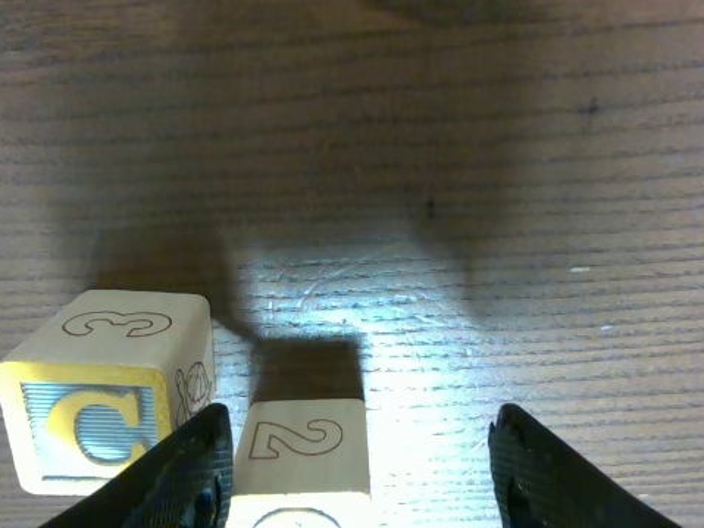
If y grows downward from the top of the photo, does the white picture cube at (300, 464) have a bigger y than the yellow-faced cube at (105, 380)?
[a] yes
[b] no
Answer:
[a]
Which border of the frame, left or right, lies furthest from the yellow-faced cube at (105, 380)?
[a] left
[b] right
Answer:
[b]
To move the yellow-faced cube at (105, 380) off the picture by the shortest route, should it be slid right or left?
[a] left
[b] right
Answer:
[a]
